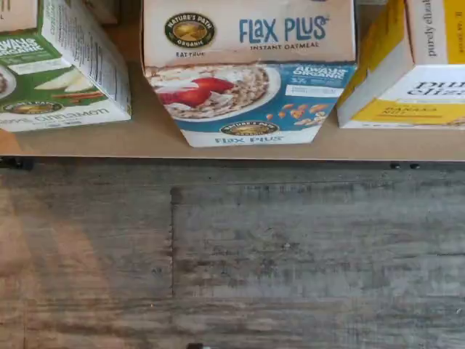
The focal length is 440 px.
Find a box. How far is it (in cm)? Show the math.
Location: (244, 72)
Endpoints: (145, 73), (352, 73)
Size in pixels = 352 - 145 = 207 px
Actual size ≈ 12.0 cm
Depth = focal length * actual size / size in pixels = 440 * 12.0 / 207 = 25.5 cm
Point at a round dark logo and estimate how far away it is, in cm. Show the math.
Location: (187, 29)
Endpoints: (165, 30), (214, 30)
Size in pixels = 214 - 165 = 49 px
Actual size ≈ 2.9 cm
Depth = focal length * actual size / size in pixels = 440 * 2.9 / 49 = 26.0 cm
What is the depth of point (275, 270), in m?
0.516
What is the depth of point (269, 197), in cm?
52.3
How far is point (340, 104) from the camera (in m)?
0.431
